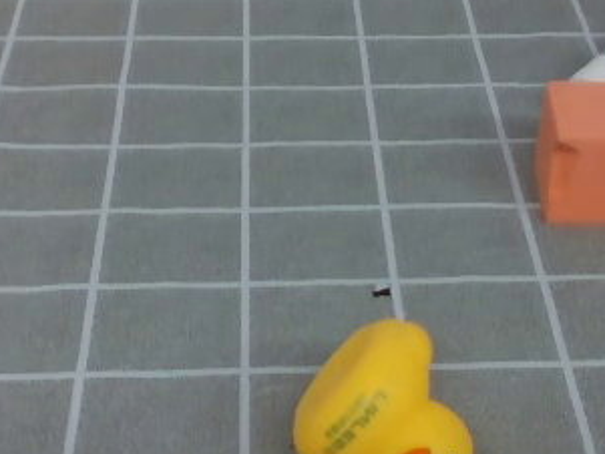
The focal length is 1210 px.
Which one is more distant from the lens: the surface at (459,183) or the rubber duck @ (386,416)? surface at (459,183)
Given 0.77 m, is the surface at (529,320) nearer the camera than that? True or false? True.
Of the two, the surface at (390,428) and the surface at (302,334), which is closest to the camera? surface at (390,428)
